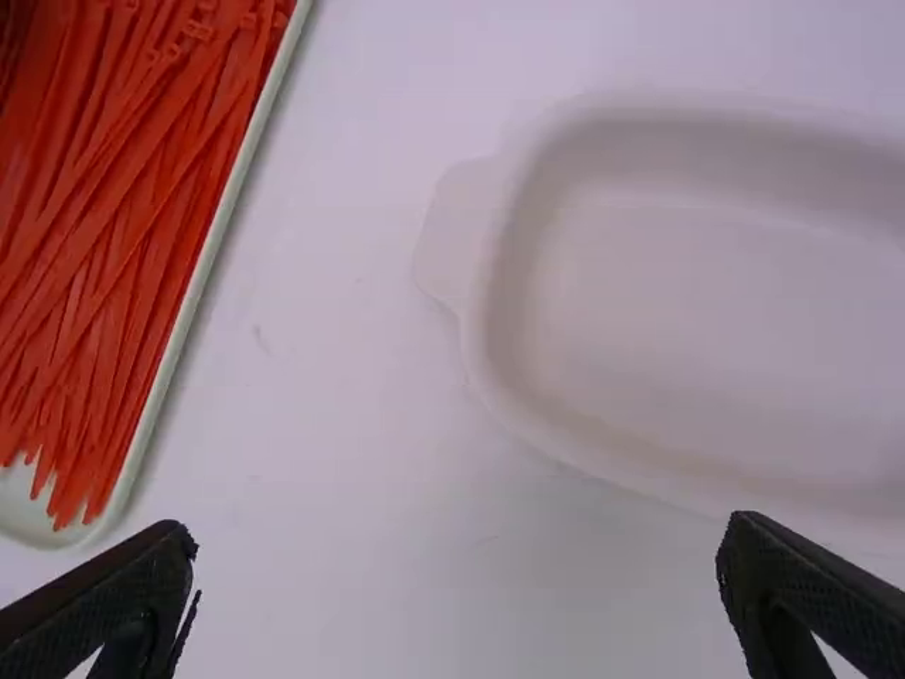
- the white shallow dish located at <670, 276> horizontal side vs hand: right
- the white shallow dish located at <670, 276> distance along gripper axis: 15 centimetres
